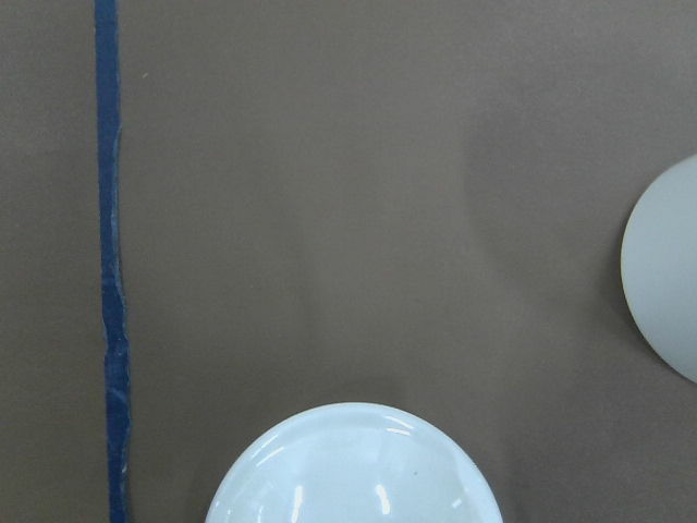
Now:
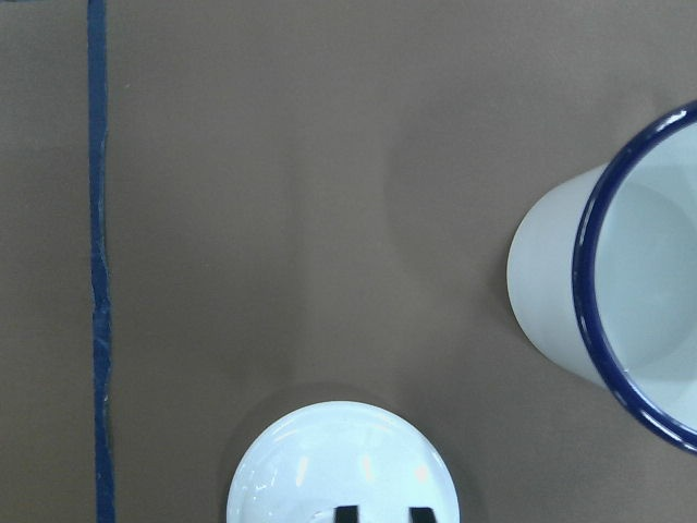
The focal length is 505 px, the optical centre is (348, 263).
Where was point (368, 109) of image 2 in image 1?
[438, 90]
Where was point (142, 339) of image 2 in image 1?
[170, 386]
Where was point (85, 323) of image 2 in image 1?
[95, 370]
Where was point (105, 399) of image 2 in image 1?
[122, 470]
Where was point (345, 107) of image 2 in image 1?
[411, 89]
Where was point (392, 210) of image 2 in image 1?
[477, 207]
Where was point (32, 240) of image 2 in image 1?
[24, 267]
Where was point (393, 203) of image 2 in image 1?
[477, 198]
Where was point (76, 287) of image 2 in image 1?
[83, 323]
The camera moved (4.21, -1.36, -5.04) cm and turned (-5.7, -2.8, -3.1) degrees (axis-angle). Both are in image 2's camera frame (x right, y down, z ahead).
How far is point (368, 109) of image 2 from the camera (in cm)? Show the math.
Match in image 1: (438, 90)
Lens distortion: small
Corrected for the turn = (438, 90) rotated by (5.7, 2.8, 3.1) degrees = (479, 36)
Parallax in x = 479 - 368 = 111 px
Pixels from centre = 479 - 348 = 131 px
Depth = (focal length * move right - pixels from centre * move ahead) / parallax = (505 * 4.21 - 131 * (-5.04)) / 111 = (2126.05 - (-660.24)) / 111 = 2786.29 / 111 = 25.1 cm
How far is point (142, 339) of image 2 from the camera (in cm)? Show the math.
Match in image 1: (170, 386)
Lens distortion: small
Corrected for the turn = (170, 386) rotated by (5.7, 2.8, 3.1) degrees = (195, 324)
Parallax in x = 195 - 142 = 53 px
Pixels from centre = 195 - 348 = -153 px
Depth = (focal length * move right - pixels from centre * move ahead) / parallax = (505 * 4.21 - (-153) * (-5.04)) / 53 = (2126.05 - 771.12) / 53 = 1354.93 / 53 = 25.6 cm
